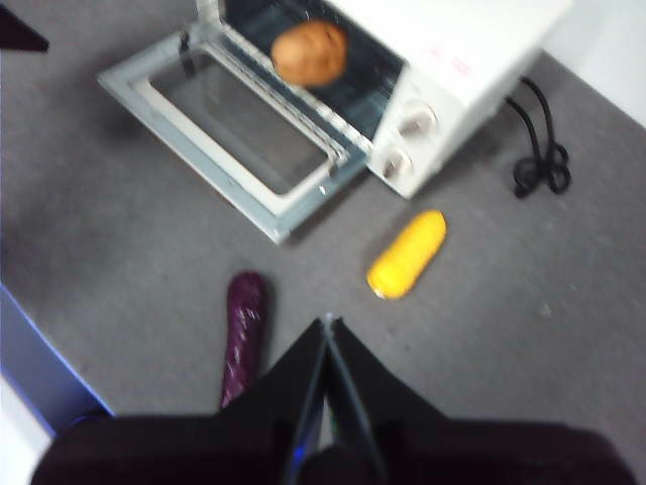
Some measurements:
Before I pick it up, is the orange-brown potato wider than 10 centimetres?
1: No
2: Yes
1
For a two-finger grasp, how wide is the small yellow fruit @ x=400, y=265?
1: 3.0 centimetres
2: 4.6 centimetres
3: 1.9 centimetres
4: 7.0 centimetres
2
